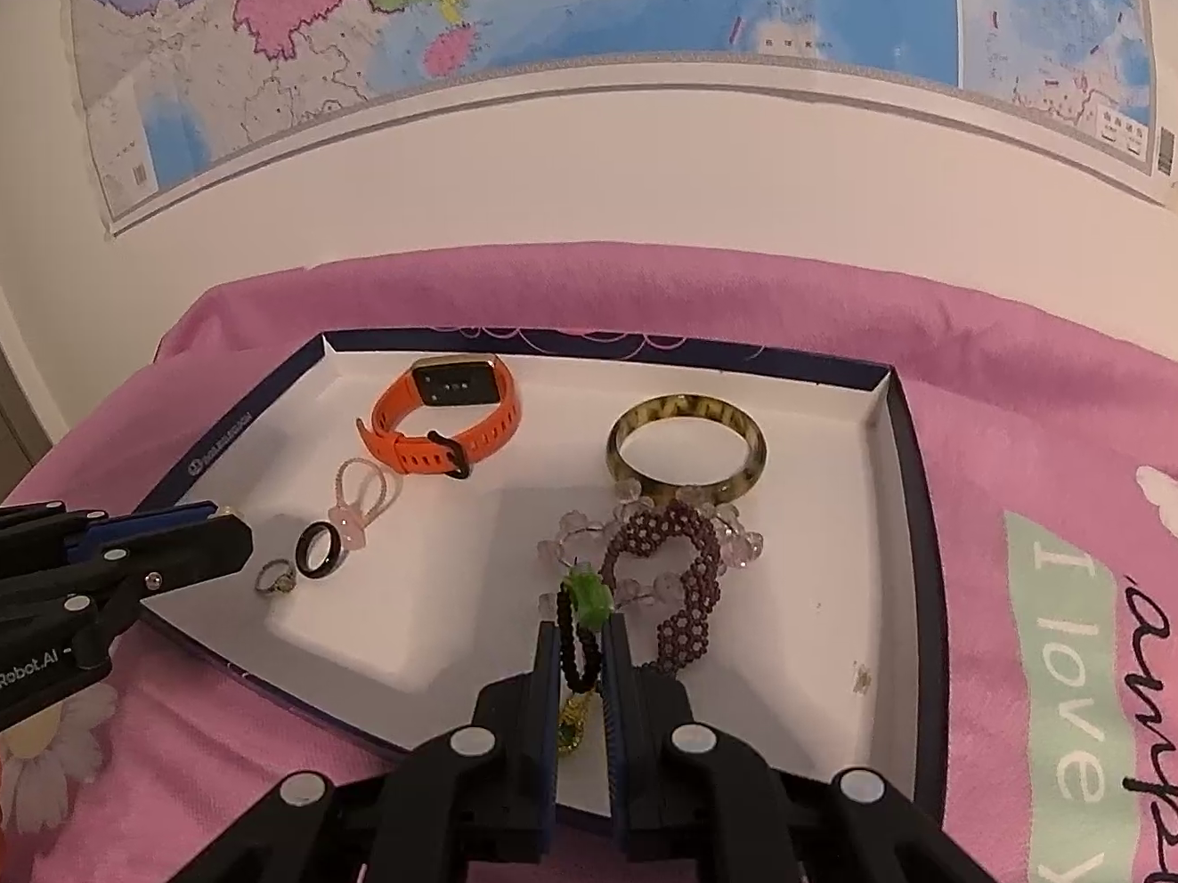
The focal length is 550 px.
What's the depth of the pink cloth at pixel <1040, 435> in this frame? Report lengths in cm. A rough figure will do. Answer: 19 centimeters.
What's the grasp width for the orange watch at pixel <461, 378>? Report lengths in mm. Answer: 67 millimeters.
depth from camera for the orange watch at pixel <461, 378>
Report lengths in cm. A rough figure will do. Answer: 24 centimeters.
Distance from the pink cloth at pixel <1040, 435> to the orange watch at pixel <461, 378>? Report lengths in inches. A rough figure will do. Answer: 11 inches.
